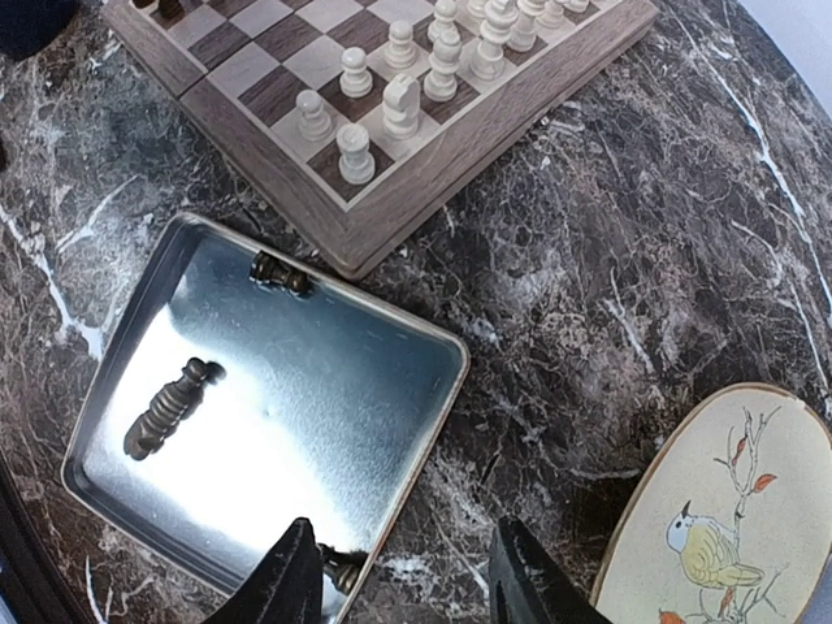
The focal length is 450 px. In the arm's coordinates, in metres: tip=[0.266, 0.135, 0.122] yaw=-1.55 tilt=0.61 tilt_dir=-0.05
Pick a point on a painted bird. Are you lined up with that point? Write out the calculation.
Painted bird: pixel (702, 546)
Going straight down, the gripper lands at: (395, 461)
Offset right in the image ≈ 0.174 m
Offset up in the image ≈ -0.065 m
Image right, in the arm's axes = (cos(yaw), sin(yaw)) = (cos(-1.55), sin(-1.55)) = (0.021, -1.000)
Image up, in the arm's axes = (-sin(yaw), cos(yaw)) = (1.000, 0.021)
Move = offset right · image right + offset up · image up = 0.174 · (0.021, -1.000) + (-0.065) · (1.000, 0.021) = (-0.061, -0.175) m
New position = tip + move = (0.266, 0.135) + (-0.061, -0.175) = (0.205, -0.040) m
Distance to move = √((-0.061)² + (-0.175)²) = 0.185 m
Lined up (within 0.02 m)? 0.185 ≥ 0.02, so no
